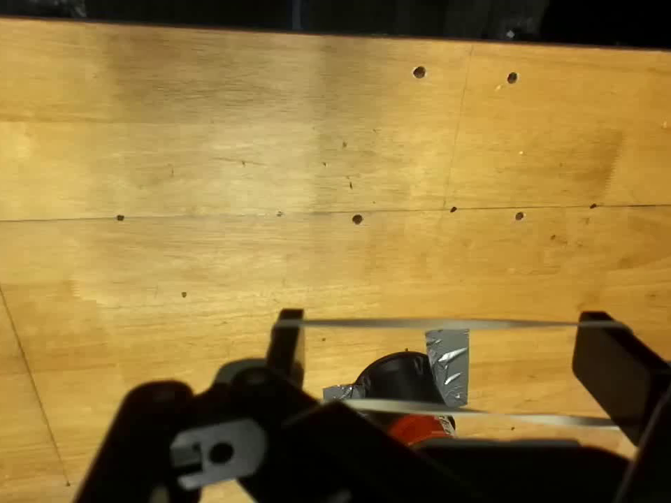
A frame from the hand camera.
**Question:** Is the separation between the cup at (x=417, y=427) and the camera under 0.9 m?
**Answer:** Yes.

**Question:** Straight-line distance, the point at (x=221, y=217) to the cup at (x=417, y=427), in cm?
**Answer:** The distance is about 26.7 cm.

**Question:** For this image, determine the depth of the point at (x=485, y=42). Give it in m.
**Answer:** 0.401 m or so.

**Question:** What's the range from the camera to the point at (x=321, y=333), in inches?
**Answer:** Somewhere near 20.1 in.

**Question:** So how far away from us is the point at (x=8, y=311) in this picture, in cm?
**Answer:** Depth: 43.9 cm.

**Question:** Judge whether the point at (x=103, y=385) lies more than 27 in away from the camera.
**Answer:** No.

